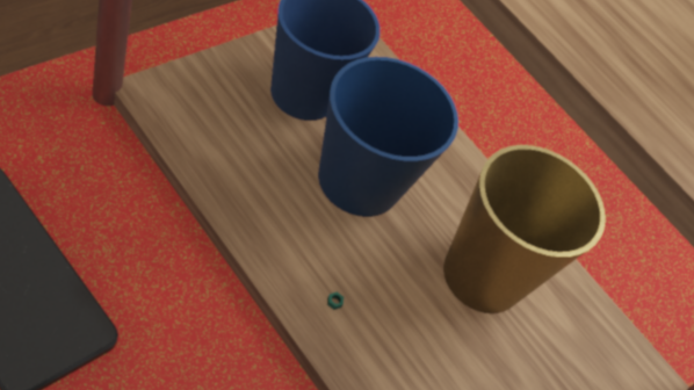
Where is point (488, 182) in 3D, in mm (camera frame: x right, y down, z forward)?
(90, -8, 582)

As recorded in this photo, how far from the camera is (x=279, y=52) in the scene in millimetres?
623

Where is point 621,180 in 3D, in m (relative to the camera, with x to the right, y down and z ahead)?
(0.220, -0.012, 0.736)

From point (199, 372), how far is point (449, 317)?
16.7cm

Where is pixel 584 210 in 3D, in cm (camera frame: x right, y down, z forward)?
(14.9, 1.0, 57.4)

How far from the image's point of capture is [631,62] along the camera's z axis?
32.4cm

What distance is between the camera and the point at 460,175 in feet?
2.209

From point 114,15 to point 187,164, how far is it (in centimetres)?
10.8

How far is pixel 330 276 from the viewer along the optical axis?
1.942 feet

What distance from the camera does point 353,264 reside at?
1.977ft

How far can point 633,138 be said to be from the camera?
11.89 inches

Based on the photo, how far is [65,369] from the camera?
51.4cm

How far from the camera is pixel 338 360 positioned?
558 mm

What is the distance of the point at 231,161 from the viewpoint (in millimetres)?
624
